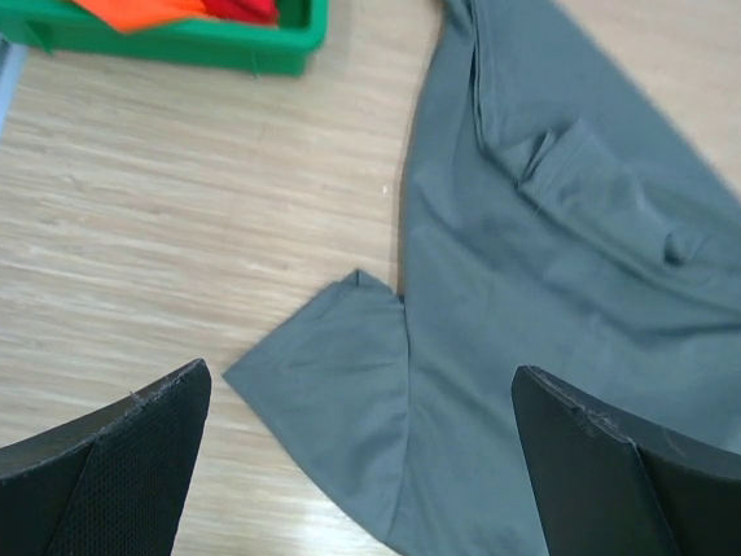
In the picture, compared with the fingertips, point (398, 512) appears lower.
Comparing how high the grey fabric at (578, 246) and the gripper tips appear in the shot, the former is higher.
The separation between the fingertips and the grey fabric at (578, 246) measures 32.6 centimetres.
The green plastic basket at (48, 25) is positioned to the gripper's left.
